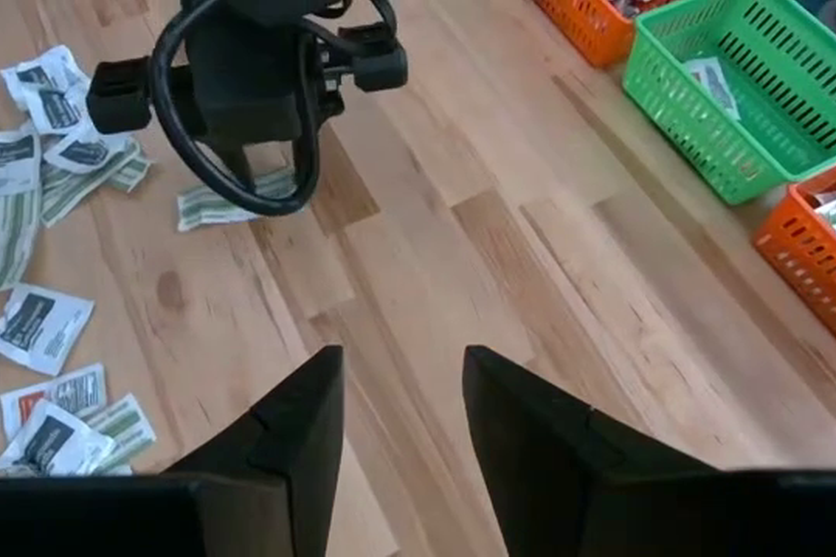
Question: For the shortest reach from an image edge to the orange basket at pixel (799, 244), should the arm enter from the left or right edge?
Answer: Right

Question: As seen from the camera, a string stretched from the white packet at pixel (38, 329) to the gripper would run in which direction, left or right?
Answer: Right

